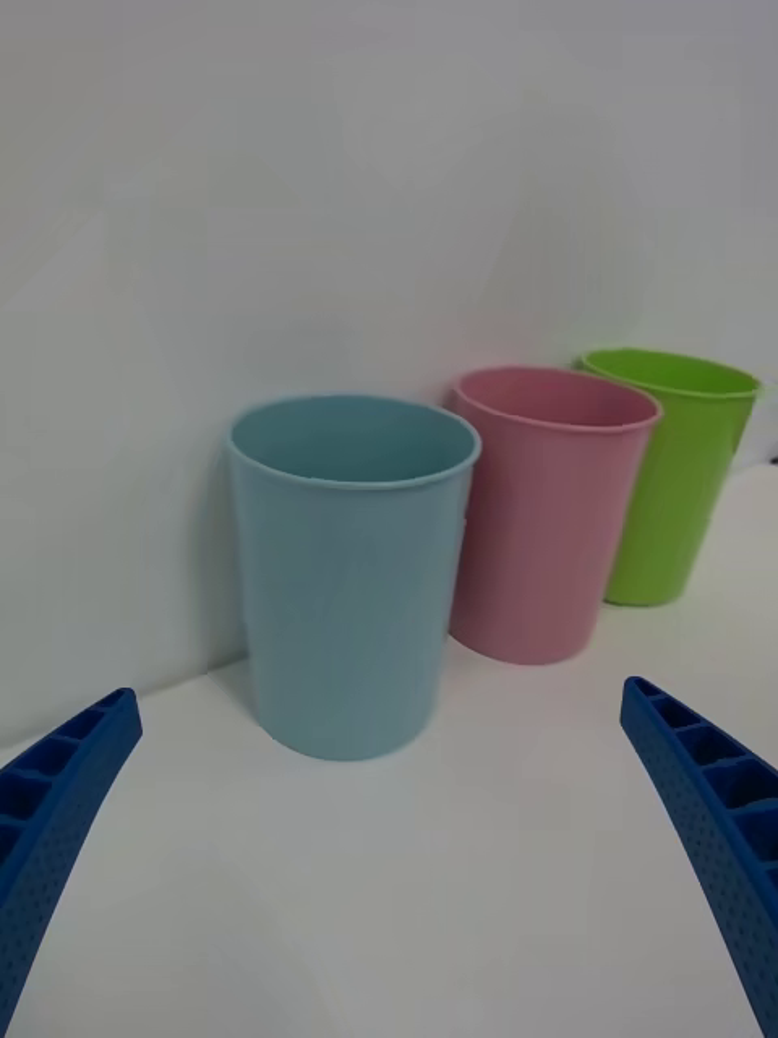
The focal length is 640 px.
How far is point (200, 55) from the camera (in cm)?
35.9
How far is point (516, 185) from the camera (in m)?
0.511
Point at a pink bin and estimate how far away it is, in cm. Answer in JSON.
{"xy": [543, 511], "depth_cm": 48.6}
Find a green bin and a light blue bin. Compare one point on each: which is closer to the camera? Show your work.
Green bin: pixel (671, 472), depth ≈ 56.7 cm
Light blue bin: pixel (347, 576), depth ≈ 37.9 cm
Comparison: 37.9 < 56.7
Closer to the camera: light blue bin
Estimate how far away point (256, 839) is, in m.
0.398
